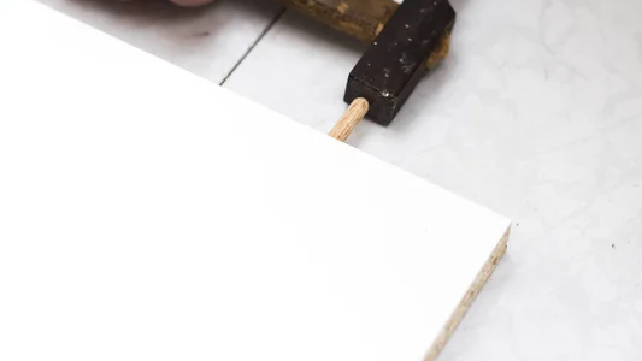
### So how far away from us is the hammer head at (407, 40) in this picture?
(A) 1.475 m
(B) 0.323 m
(C) 0.151 m
(D) 0.690 m
D

### I'd like the distance from the camera to the wooden dowel at (349, 119).
(A) 0.450 m
(B) 0.672 m
B

### the depth at the hammer at (353, 16)?
(A) 1.283 m
(B) 4.256 m
(C) 2.337 m
(D) 0.705 m
D

### how far the hammer at (353, 16) from the hammer head at (407, 40)
(A) 0.018 m
(B) 0.032 m
B

